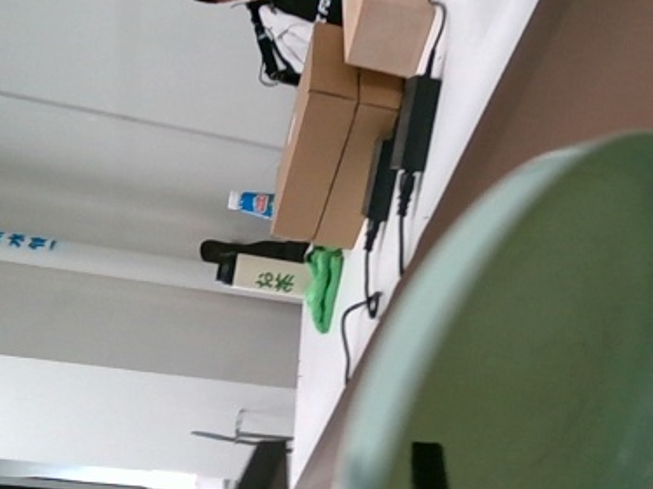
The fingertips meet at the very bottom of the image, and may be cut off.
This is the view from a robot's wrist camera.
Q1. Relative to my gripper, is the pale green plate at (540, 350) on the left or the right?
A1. right

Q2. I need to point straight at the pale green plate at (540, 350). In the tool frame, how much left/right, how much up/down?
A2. right 5.6 centimetres / up 2.1 centimetres

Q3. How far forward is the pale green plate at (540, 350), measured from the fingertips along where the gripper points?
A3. roughly 4.1 centimetres

